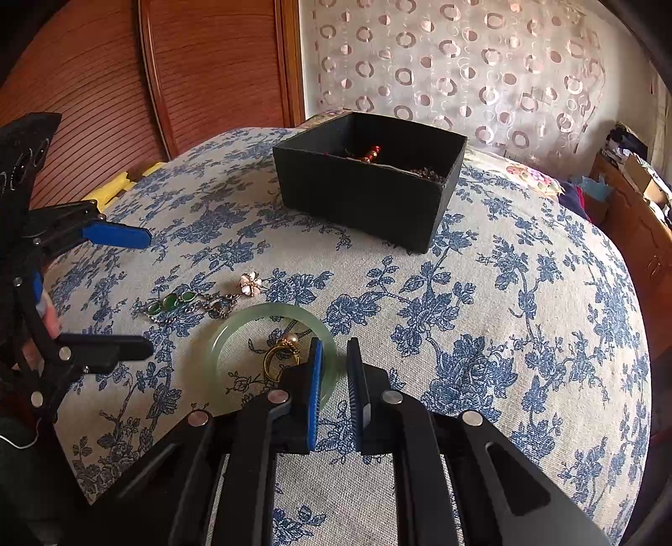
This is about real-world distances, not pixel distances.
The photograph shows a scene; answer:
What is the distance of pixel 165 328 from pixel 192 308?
0.02 m

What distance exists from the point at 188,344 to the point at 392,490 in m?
0.13

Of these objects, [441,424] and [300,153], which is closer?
[441,424]

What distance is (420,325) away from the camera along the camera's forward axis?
13.8 cm

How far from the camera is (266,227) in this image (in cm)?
19.9

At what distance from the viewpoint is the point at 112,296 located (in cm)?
15.8

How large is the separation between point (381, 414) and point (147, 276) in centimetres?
19.8

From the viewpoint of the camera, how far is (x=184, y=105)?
0.66 metres

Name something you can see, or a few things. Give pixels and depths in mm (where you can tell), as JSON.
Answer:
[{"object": "gold pearl ring", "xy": [282, 351]}, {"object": "curtain", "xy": [462, 63]}, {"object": "pale green jade bangle", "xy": [235, 336]}, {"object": "wooden door", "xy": [126, 84]}, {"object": "black box", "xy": [370, 193], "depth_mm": 160}, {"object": "green-stone bracelet", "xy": [185, 303]}]

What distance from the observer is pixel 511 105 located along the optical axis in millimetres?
1176

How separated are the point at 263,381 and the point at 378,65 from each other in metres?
2.20

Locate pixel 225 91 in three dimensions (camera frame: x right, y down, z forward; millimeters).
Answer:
(-448, -790, 778)

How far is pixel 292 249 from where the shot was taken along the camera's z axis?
7.14 inches

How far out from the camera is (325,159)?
6.23 inches

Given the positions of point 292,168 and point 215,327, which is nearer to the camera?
point 215,327

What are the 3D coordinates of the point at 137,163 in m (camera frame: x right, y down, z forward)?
(-0.681, -0.415, 0.625)

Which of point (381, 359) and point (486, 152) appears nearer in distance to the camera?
point (381, 359)

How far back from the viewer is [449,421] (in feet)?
0.23
